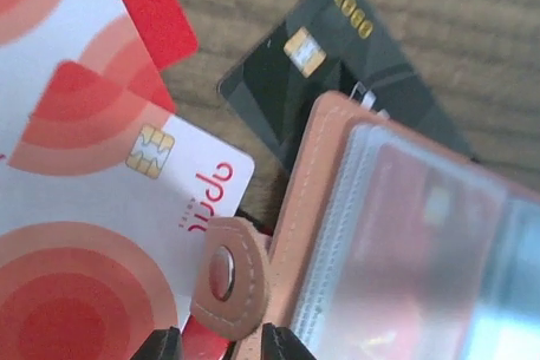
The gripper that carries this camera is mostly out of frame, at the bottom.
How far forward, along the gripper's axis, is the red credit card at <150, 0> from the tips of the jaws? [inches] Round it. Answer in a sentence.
Measured along the approach axis, the fingertips are short of the red credit card at <150, 0> by 2 in.
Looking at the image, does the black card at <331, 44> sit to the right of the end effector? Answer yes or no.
Yes
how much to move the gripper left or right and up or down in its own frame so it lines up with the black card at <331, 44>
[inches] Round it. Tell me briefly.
Go 1 in to the right and 2 in up.
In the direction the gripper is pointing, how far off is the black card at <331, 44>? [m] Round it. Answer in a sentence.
The forward offset of the black card at <331, 44> from the gripper's fingertips along the gripper's pointing direction is 0.06 m.
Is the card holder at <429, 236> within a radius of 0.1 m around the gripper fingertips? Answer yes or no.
Yes
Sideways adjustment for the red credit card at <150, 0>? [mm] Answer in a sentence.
The TCP must translate sideways to align with the red credit card at <150, 0>, by 18 mm to the left.
